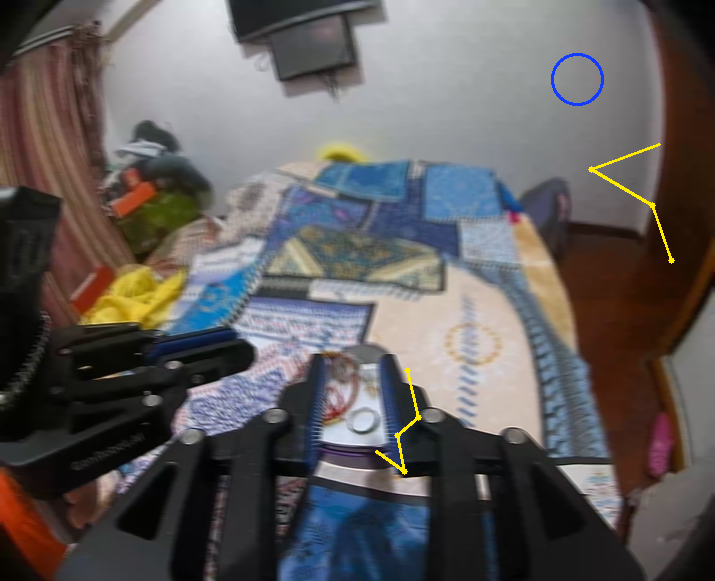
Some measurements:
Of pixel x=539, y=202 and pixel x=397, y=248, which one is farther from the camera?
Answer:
pixel x=539, y=202
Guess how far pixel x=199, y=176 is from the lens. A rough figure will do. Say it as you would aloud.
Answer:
one thousand four hundred seventy-three millimetres
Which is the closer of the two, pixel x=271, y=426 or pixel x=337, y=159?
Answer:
pixel x=271, y=426
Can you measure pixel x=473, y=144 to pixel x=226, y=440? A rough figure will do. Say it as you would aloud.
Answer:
one thousand four hundred ninety-nine millimetres
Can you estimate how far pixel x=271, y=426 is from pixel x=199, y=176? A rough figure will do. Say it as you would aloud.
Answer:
one thousand eight hundred sixty-two millimetres
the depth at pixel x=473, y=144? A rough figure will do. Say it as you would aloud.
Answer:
one thousand one hundred forty-one millimetres
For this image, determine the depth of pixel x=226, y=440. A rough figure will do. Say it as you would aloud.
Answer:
seventy-one millimetres
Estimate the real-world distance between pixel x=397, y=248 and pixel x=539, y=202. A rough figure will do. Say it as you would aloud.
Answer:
one thousand one hundred fifty-two millimetres
